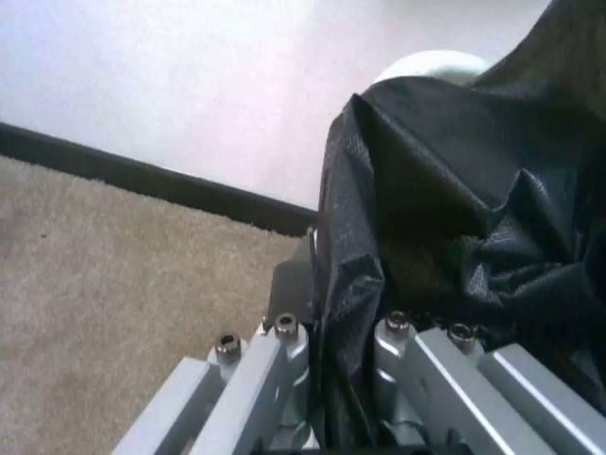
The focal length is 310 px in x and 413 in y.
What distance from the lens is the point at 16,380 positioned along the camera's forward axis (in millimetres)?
375

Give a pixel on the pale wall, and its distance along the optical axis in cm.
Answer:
(189, 82), 44.5 cm

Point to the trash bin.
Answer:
(433, 64)

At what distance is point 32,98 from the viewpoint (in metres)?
0.479

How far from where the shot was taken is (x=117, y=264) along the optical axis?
1.582ft

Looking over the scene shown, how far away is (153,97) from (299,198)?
0.261m

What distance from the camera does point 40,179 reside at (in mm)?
528

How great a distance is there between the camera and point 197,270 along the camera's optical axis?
1.667 ft

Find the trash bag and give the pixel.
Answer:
(466,208)

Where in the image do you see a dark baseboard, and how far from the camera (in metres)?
[158, 183], 0.544 metres

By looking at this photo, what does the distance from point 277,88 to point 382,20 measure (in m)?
0.154

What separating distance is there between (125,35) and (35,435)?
388 mm

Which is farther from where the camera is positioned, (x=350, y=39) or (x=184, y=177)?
(x=184, y=177)

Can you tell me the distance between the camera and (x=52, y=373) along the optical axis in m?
0.388

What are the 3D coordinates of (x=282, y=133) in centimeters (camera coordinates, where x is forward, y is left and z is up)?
(48.0, 3.2, 11.3)

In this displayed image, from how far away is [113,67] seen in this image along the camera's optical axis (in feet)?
1.443

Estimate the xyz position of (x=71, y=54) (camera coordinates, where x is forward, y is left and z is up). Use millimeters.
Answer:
(433, 332, 188)

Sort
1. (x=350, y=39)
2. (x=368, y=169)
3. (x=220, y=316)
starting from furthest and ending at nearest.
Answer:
(x=220, y=316) → (x=350, y=39) → (x=368, y=169)

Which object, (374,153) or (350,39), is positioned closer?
(374,153)

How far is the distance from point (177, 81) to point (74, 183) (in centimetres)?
26.1

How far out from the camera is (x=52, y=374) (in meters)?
0.388
